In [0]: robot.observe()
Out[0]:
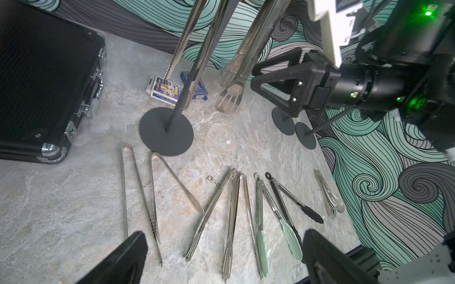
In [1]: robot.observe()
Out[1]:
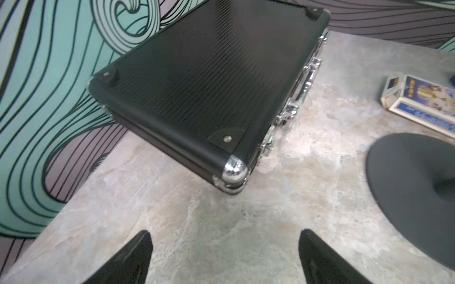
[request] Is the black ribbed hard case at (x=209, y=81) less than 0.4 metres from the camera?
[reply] Yes.
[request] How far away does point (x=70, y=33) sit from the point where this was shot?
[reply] Roughly 0.174 metres.
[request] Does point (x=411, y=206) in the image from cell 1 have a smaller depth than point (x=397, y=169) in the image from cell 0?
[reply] Yes.
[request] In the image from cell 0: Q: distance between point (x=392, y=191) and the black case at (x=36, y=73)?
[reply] Roughly 1.124 metres.
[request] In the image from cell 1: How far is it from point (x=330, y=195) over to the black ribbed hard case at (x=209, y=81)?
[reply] Roughly 0.179 metres.
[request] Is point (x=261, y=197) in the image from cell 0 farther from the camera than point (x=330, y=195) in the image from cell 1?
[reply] Yes.
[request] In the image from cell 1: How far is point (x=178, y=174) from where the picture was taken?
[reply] Roughly 0.195 metres.
